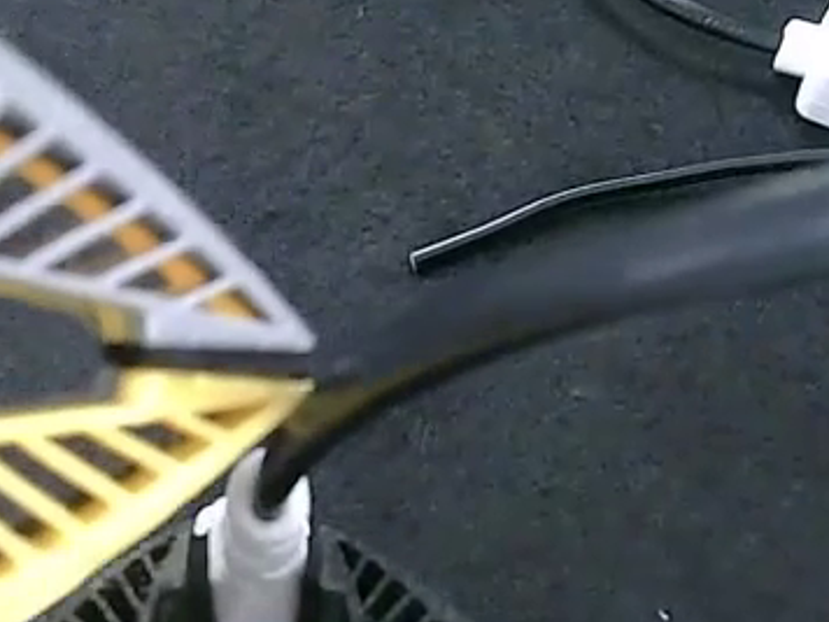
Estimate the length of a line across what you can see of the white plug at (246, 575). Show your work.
Physical size ≈ 1.1 cm
Opposite edges: (210, 575), (301, 575)
Apparent size = 301 − 210 = 91 px
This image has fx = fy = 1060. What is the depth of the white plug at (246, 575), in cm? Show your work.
Distance from the camera = focal length × physical size / apparent size = 1060 × 1.1 / 91 = 12.8 cm
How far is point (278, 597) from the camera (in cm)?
12.3
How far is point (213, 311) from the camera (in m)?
0.081
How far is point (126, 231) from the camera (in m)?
0.076
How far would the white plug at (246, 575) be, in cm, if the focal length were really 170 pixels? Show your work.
Distance from the camera = focal length × physical size / apparent size = 170 × 1.1 / 91 = 2.1 cm
